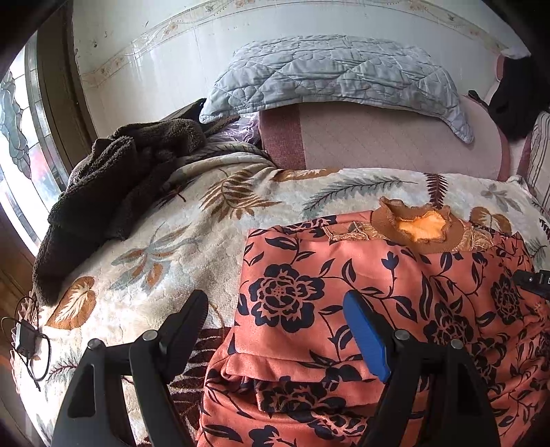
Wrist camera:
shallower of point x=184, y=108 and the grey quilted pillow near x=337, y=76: grey quilted pillow near x=337, y=76
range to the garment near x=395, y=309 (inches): 6
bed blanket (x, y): x=155, y=258
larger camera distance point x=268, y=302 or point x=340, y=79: point x=340, y=79
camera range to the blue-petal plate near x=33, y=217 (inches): not found
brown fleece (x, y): x=113, y=182
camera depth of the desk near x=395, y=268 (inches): desk not visible
